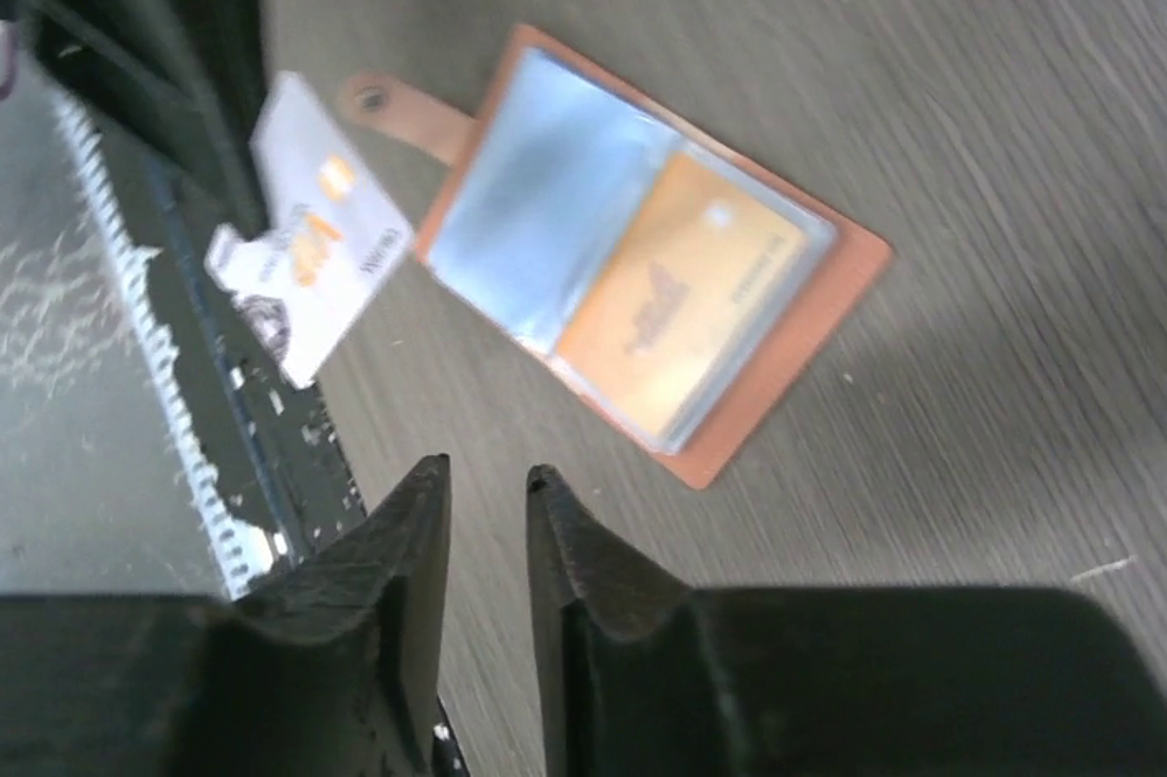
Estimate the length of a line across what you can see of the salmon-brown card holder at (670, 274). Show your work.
Actual size ≈ 10.0 cm
Edges: (495, 324), (667, 110)
Size in the image = √((667 - 495)² + (324 - 110)²) = 275 px
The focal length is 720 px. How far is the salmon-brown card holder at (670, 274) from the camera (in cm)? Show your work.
Depth = focal length × actual size / size in the image = 720 × 10.0 / 275 = 26.2 cm
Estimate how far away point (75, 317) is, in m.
0.47
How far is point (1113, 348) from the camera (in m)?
0.19
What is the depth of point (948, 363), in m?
0.21
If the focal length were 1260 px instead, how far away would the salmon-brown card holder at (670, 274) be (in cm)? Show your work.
Depth = focal length × actual size / size in the image = 1260 × 10.0 / 275 = 45.8 cm
